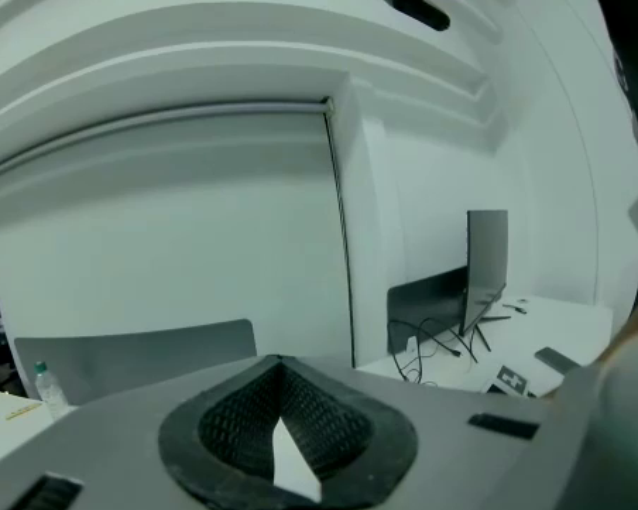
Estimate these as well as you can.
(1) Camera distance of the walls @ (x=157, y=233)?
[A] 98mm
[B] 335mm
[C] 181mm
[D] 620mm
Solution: D
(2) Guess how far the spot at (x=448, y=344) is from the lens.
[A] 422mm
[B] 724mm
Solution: B
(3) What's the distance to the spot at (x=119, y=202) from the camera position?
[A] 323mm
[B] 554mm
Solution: B
